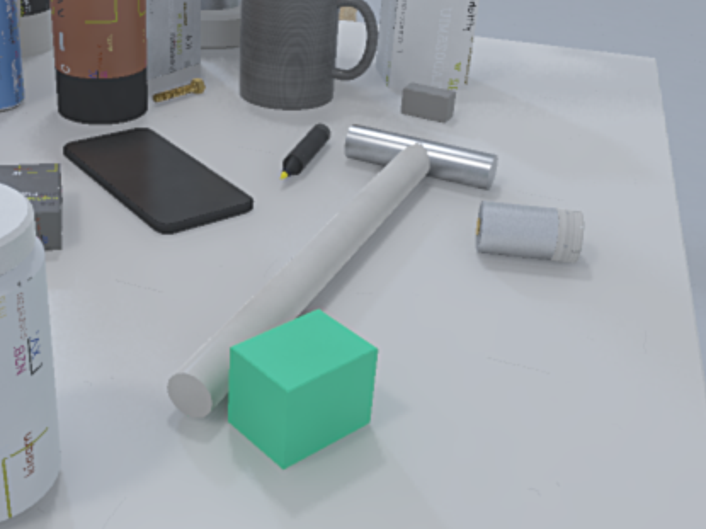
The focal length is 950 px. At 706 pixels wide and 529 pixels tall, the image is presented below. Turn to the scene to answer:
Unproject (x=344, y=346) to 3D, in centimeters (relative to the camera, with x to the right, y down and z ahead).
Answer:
(-0.4, 3.7, 43.5)

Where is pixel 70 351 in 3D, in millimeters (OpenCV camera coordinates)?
(-147, 46, 485)

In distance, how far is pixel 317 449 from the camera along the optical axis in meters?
0.436

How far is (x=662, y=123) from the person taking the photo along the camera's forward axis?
33.29 inches

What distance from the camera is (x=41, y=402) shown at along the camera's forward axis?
0.369 meters

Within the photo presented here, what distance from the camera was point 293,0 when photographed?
0.762m

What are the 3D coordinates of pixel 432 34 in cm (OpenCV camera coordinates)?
(7.1, -20.7, 85.4)

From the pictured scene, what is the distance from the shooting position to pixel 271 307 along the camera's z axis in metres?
0.495

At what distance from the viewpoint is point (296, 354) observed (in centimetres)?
42.6

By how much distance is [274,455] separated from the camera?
1.396 ft

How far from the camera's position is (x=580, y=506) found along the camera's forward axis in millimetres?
425

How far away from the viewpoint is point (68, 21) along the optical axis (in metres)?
0.710
